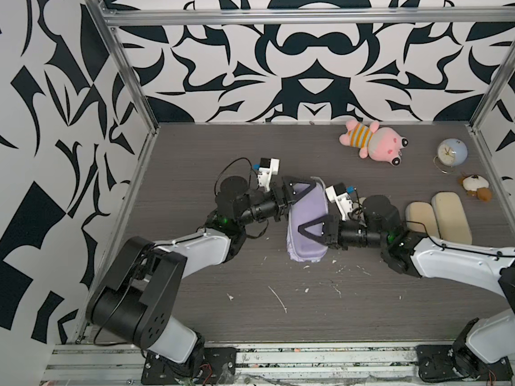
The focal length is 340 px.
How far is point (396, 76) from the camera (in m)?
1.132
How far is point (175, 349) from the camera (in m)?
0.598
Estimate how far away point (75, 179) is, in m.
0.866
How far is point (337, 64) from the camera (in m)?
1.092
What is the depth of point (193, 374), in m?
0.667
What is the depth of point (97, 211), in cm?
95.5
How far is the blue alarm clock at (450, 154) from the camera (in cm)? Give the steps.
Actual size: about 10.9 cm
Endpoints: (438, 166), (463, 141)
Size in pixels = sqrt((463 - 438)^2 + (166 - 141)^2) = 35 px
Distance from the camera = focal length * actual size / size in pixels = 340 * 10.9 / 35 = 105.9 cm
